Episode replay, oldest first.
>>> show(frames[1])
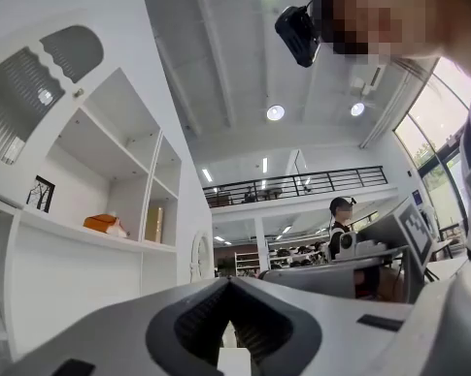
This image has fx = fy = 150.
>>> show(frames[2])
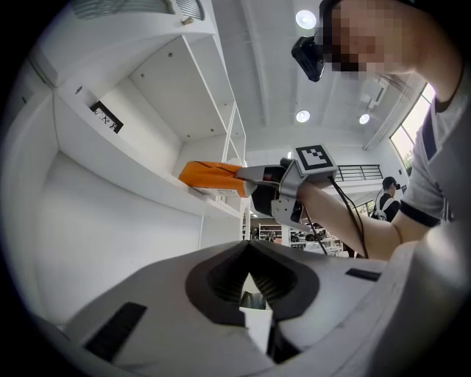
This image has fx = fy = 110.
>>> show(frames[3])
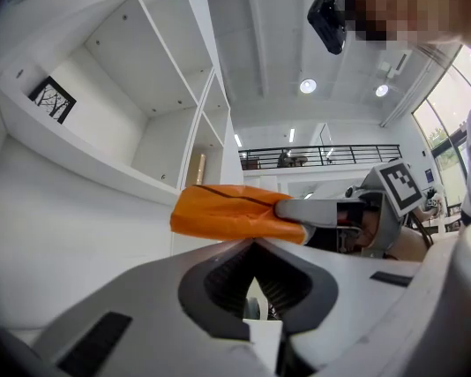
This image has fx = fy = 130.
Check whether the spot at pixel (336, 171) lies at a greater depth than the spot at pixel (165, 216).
Yes.
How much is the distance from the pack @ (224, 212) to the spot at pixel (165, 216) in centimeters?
55 cm.
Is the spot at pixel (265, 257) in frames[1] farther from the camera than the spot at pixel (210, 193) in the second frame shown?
Yes.
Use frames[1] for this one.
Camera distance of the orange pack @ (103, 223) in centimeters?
35 cm.
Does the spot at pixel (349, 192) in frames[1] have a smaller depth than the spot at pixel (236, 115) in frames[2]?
No.
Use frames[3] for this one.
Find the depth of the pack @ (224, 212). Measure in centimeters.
16 cm.
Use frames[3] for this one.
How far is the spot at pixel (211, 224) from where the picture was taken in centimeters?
15 cm.
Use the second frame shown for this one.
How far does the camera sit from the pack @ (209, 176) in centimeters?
23 cm.
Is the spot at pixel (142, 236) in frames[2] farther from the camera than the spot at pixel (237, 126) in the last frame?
No.
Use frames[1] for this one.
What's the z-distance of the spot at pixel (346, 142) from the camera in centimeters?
443 cm.
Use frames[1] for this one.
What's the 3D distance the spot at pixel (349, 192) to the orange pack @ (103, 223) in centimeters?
553 cm.
